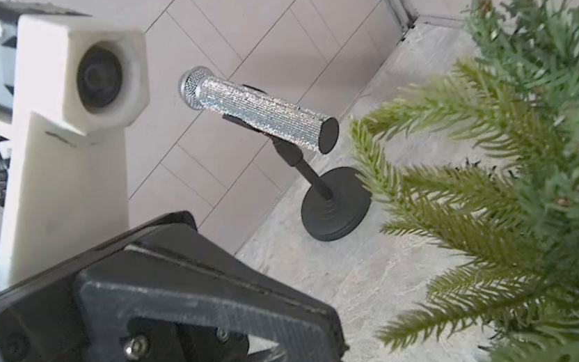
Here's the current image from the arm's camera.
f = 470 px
Q1. Need the closer of the point at 410,187 and the point at 204,130 to the camera.
A1. The point at 410,187.

Q2. From the camera, how far is the point at 183,319?
A2. 14.6 cm.

Q3. How far apart are the point at 380,290 and the point at 183,319 in real space, point to point?
A3. 46.5 cm.

Q4. From this vantage point, how far off is the point at 280,351?
A4. 13.6 cm.

Q5. The point at 232,323 or the point at 380,290, which one's closer?
A5. The point at 232,323.

Q6. How far does the camera sit from the point at 62,132?
A6. 16.5 cm.

